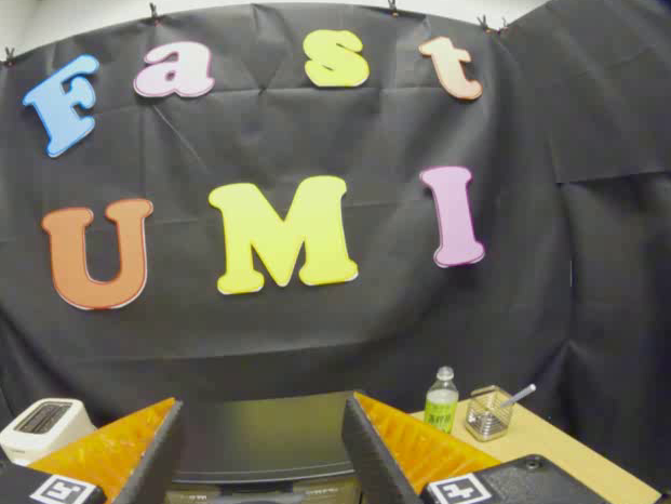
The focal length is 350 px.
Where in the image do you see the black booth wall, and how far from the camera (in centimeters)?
(269,326), 79.4 centimeters

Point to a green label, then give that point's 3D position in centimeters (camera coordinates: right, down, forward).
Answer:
(441, 400), at (19.2, 28.1, 53.7)

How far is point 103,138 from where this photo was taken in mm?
759

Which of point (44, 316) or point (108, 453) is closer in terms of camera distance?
point (108, 453)

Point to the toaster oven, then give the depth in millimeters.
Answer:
(264, 477), 307 millimeters

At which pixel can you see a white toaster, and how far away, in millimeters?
(45,426), 373 millimeters

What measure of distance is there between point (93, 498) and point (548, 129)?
1442 millimetres

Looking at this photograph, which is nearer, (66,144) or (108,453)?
(108,453)

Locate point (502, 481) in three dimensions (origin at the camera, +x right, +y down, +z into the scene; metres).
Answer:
(0.048, 0.064, 0.064)

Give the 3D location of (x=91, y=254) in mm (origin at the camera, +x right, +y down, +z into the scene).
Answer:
(-589, -2, 715)

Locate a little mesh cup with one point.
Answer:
(488,412)

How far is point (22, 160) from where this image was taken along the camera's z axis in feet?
2.200

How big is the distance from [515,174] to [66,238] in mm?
1297

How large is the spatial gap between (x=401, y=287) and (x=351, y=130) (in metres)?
0.494

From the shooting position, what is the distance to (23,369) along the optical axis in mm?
609

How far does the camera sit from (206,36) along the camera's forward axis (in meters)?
0.856

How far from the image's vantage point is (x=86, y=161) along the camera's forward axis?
2.437 ft

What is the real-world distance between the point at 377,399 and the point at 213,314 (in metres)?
0.481

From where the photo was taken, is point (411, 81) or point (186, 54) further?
point (411, 81)

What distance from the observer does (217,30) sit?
2.833 ft

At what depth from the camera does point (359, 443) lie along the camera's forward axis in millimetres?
114

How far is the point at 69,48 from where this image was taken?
2.365ft
